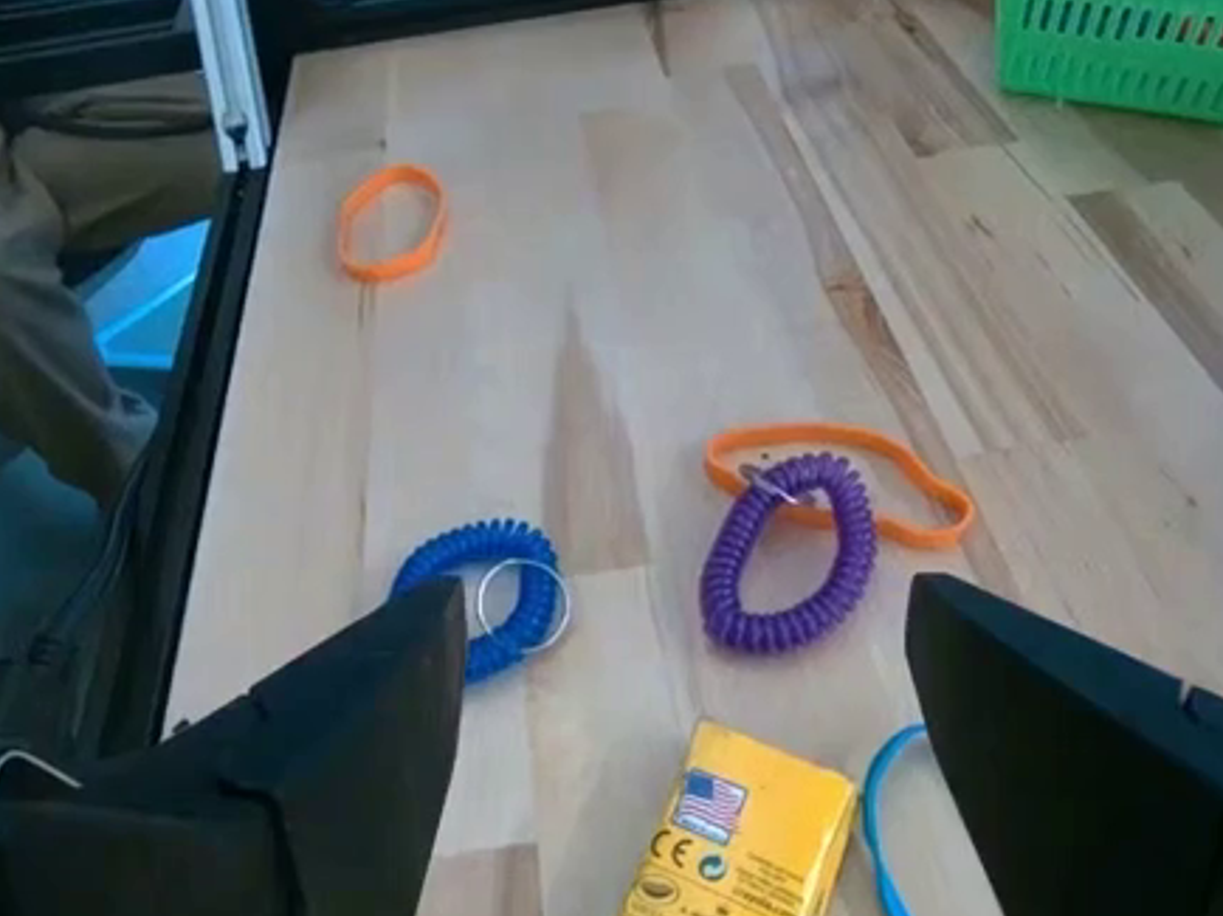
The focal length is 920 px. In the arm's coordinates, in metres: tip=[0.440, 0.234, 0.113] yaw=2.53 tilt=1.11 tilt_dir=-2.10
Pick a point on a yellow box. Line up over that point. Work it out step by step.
Yellow box: pixel (728, 844)
Spot straight below the gripper: (752, 883)
Offset right in the picture ≈ -0.004 m
Offset up in the picture ≈ 0.008 m
Picture right, in the arm's axes = (cos(yaw), sin(yaw)) = (cos(2.53), sin(2.53)) = (-0.819, 0.574)
Picture up, in the arm's axes = (-sin(yaw), cos(yaw)) = (-0.574, -0.819)
Move = offset right × picture right + offset up × picture up = -0.004 × (-0.819, 0.574) + 0.008 × (-0.574, -0.819) = (-0.001, -0.009) m
Goal = tip + move = (0.440, 0.234) + (-0.001, -0.009) = (0.439, 0.225) m
Distance to move = √((-0.001)² + (-0.009)²) = 0.009 m
Lined up before moving (within 0.02 m)? 0.009 < 0.02, so yes
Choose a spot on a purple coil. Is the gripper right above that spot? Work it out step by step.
Purple coil: pixel (784, 565)
Spot straight below the gripper: (752, 883)
Offset right in the picture ≈ 0.016 m
Offset up in the picture ≈ 0.086 m
Picture right, in the arm's axes = (cos(yaw), sin(yaw)) = (cos(2.53), sin(2.53)) = (-0.819, 0.574)
Picture up, in the arm's axes = (-sin(yaw), cos(yaw)) = (-0.574, -0.819)
Move = offset right × picture right + offset up × picture up = 0.016 × (-0.819, 0.574) + 0.086 × (-0.574, -0.819) = (-0.062, -0.061) m
Goal = tip + move = (0.440, 0.234) + (-0.062, -0.061) = (0.378, 0.173) m
Distance to move = √((-0.062)² + (-0.061)²) = 0.087 m
Lined up (within 0.02 m)? 0.087 ≥ 0.02, so no
